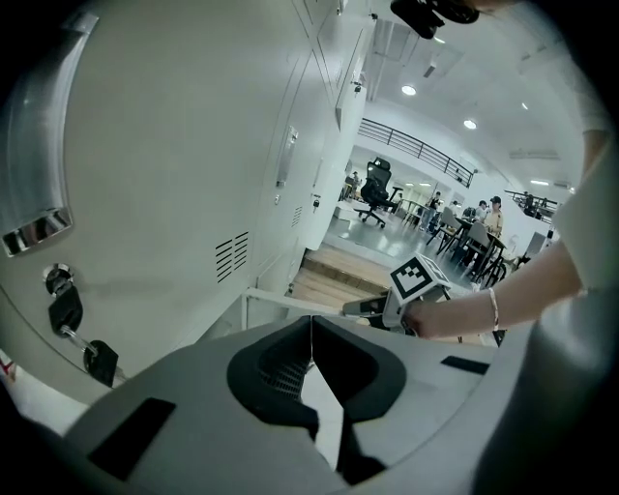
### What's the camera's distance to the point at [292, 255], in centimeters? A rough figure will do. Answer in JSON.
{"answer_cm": 63}

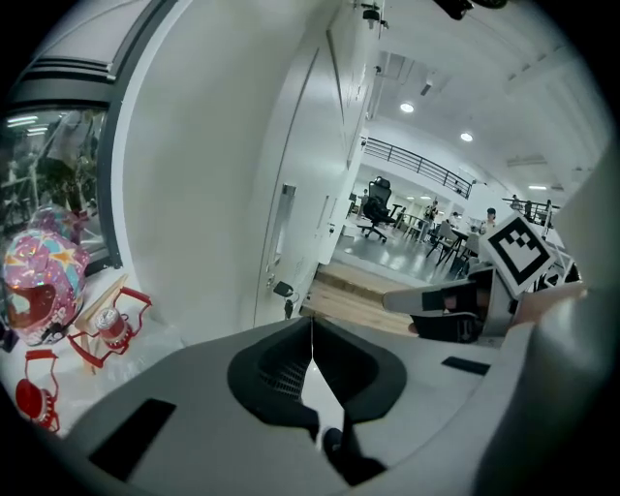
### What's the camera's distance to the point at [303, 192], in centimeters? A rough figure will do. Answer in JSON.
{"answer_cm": 22}

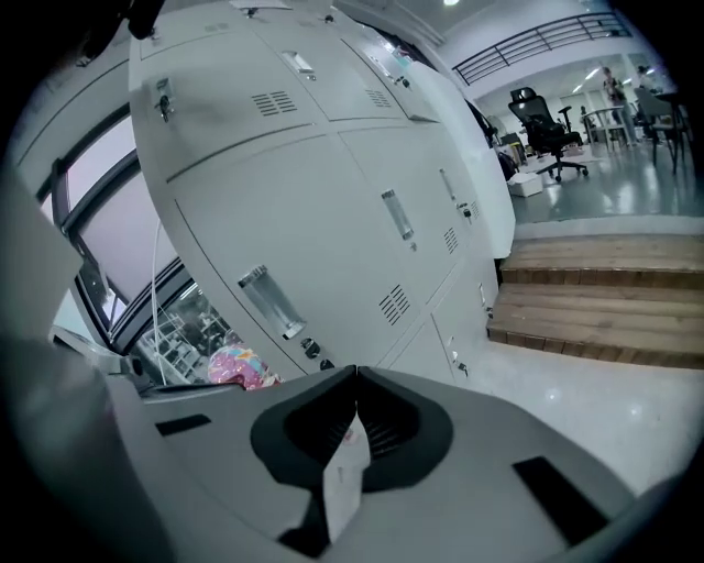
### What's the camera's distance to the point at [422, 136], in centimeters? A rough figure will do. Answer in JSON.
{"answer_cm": 41}

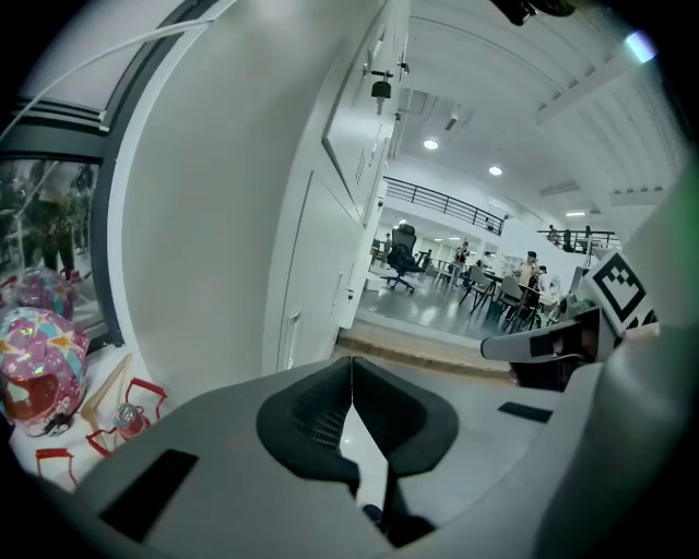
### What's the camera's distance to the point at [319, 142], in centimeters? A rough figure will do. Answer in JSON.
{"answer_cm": 13}

